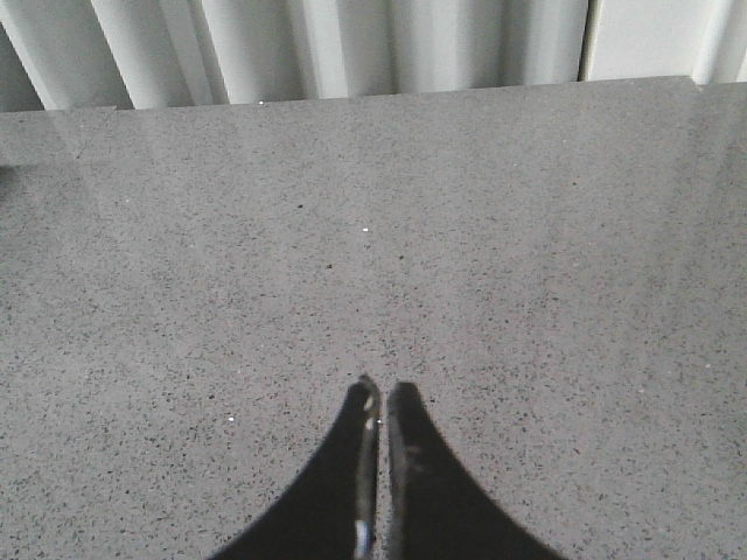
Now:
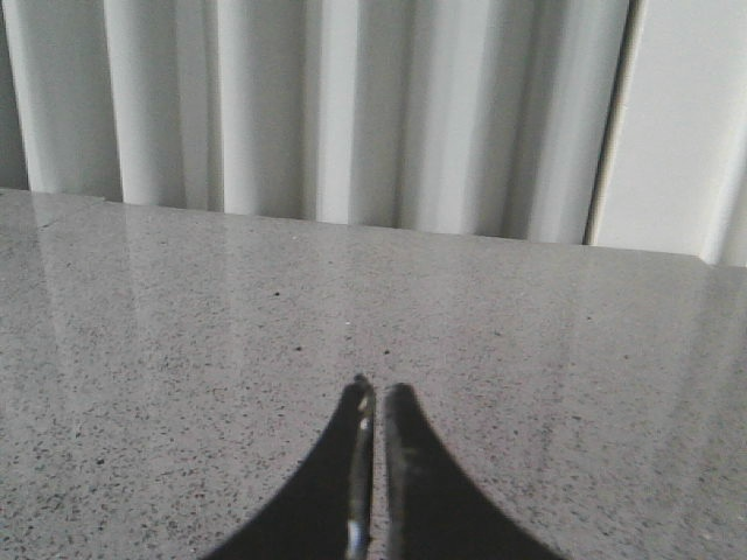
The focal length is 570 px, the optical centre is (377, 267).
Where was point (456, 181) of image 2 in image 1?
[447, 37]
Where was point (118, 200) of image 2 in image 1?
[129, 106]
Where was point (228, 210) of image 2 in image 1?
[232, 100]
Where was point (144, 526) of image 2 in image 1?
[256, 442]
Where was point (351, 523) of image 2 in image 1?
on the gripper
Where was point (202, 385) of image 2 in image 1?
[263, 316]
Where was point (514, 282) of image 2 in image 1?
[508, 150]
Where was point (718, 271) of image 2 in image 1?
[706, 94]
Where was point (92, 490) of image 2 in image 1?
[214, 420]
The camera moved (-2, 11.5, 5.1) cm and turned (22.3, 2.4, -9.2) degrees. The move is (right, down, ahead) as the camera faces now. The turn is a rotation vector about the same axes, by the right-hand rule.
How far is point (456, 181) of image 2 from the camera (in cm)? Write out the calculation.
Match in image 1: (447, 37)
Lens distortion: small
With the camera's turn undone = (447, 37) rotated by (-22.3, -2.4, 9.2) degrees = (435, 281)
Parallax in y = 281 - 181 = 100 px
Pixels from centre = 281 - 267 = 14 px
Depth = (focal length · move down - pixels from centre · move ahead) / parallax = (570 · 11.5 - 14 · 5.1) / 100 = (6555 - 71.4) / 100 = 6483.6 / 100 = 64.8 cm
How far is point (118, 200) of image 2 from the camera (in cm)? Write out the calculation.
Match in image 1: (129, 106)
Lens distortion: small
With the camera's turn undone = (129, 106) rotated by (-22.3, -2.4, 9.2) degrees = (123, 292)
Parallax in y = 292 - 200 = 92 px
Pixels from centre = 292 - 267 = 25 px
Depth = (focal length · move down - pixels from centre · move ahead) / parallax = (570 · 11.5 - 25 · 5.1) / 92 = (6555 - 127.5) / 92 = 6427.5 / 92 = 69.9 cm
